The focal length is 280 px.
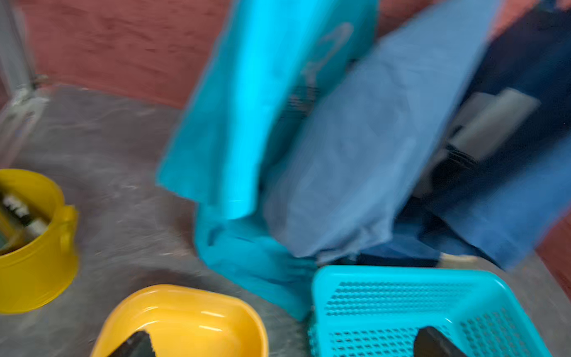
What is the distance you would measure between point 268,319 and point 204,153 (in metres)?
0.291

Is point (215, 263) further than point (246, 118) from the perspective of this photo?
Yes

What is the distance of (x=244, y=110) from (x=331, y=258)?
0.810ft

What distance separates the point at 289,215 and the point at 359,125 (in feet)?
0.380

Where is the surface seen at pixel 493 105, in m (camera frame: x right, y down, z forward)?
(0.265, -0.087, 0.358)

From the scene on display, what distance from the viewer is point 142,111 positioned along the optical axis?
1.752 feet

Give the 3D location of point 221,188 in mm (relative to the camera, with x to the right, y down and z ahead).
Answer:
(-35, 5, 154)

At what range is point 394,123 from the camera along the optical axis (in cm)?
21.1

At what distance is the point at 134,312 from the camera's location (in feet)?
0.966

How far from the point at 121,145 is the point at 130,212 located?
0.129 m

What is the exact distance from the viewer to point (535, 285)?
2.100 ft

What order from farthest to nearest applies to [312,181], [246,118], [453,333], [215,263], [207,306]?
[453,333] → [215,263] → [207,306] → [312,181] → [246,118]

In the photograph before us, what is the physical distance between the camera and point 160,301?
31.1cm

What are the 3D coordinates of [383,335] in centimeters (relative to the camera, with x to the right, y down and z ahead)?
(15.2, 22.7, 42.6)

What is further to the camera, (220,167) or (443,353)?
(220,167)

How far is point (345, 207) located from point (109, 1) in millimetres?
478

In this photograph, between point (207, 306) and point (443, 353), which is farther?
point (207, 306)

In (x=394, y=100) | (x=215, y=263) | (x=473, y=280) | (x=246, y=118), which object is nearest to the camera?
(x=246, y=118)

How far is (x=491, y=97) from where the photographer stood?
37.3 cm

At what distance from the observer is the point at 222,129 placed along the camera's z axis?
0.153 m

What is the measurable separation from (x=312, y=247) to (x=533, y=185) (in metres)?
0.211

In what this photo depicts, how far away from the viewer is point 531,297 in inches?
24.09

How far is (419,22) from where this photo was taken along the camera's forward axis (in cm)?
17.9
